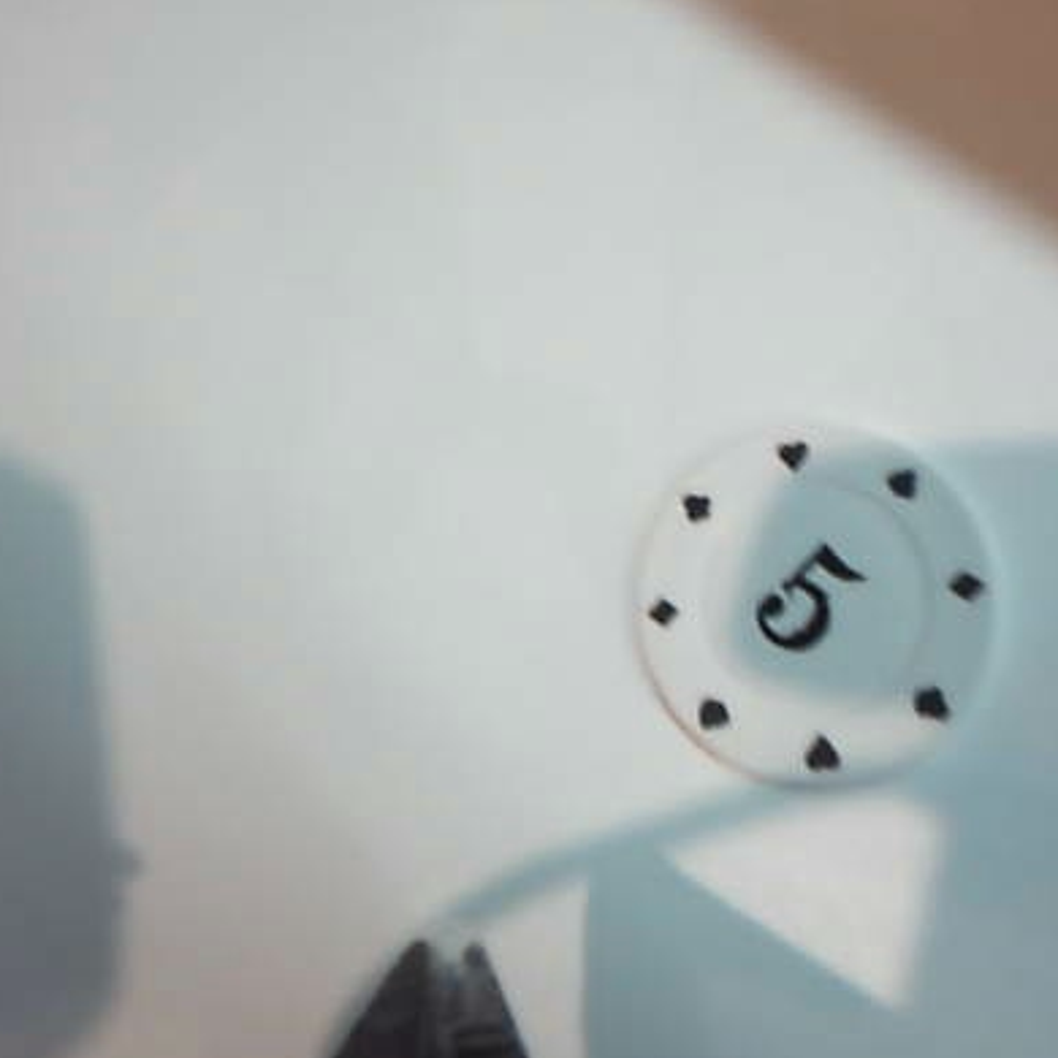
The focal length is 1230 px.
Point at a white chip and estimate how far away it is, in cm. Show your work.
Location: (812, 603)
Endpoints: (638, 604), (994, 604)
Size in pixels = 994 - 638 = 356 px
Real size ≈ 3.8 cm
Distance from the camera = focal length · real size / size in pixels = 1230 · 3.8 / 356 = 13.1 cm
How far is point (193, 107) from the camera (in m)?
0.186
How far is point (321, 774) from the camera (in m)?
0.152
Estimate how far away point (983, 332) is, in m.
0.134
